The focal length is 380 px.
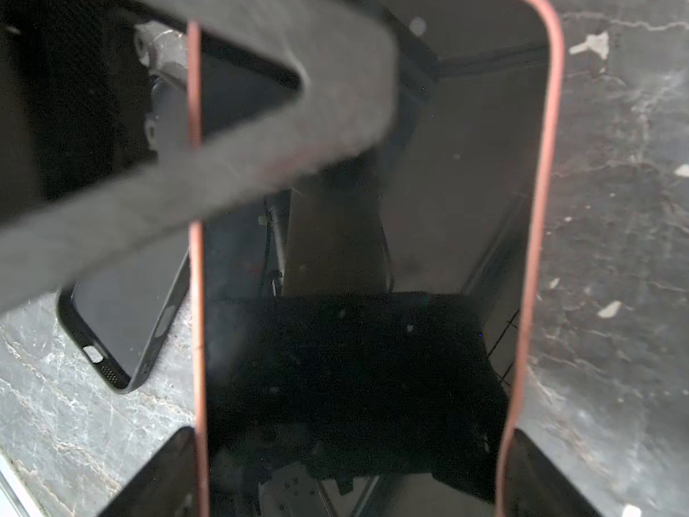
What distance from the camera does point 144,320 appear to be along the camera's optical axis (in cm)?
20.6

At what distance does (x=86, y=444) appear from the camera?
23.6cm

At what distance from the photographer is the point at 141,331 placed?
207mm

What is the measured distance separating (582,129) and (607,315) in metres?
0.06

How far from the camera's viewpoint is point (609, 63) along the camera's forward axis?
11.6 cm

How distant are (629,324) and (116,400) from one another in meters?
0.25

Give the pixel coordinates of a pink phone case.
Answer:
[549,124]

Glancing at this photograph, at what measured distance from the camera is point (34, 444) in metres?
0.26

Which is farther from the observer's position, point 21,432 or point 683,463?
point 21,432

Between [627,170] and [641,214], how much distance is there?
0.045ft

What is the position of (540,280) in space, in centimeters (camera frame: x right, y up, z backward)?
(6.8, -0.7, -13.1)

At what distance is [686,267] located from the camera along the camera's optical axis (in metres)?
0.11

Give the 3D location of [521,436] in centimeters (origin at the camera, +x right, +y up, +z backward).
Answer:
(4.1, -3.8, -8.9)

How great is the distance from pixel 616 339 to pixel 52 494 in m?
0.32

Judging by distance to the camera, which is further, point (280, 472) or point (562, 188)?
point (562, 188)

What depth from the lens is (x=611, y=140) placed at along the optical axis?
0.388ft

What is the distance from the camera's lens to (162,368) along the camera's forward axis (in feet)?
0.67

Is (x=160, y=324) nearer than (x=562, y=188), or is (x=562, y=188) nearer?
(x=562, y=188)
